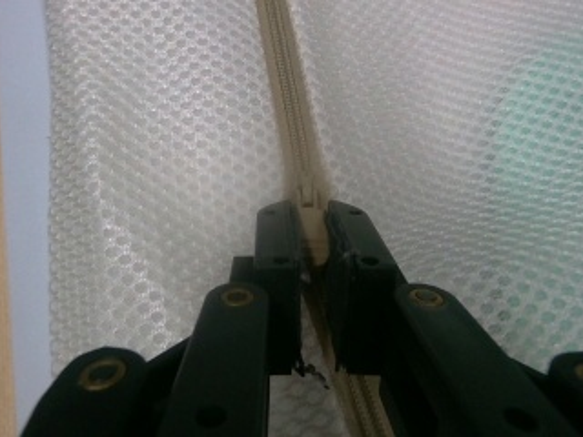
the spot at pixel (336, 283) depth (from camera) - 8.2 centimeters
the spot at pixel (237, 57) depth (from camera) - 12.5 centimeters
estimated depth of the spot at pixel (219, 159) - 11.3 centimeters
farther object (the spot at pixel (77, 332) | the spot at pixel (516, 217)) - the spot at pixel (516, 217)
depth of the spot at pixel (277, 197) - 10.2 centimeters
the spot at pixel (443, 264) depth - 11.6 centimeters
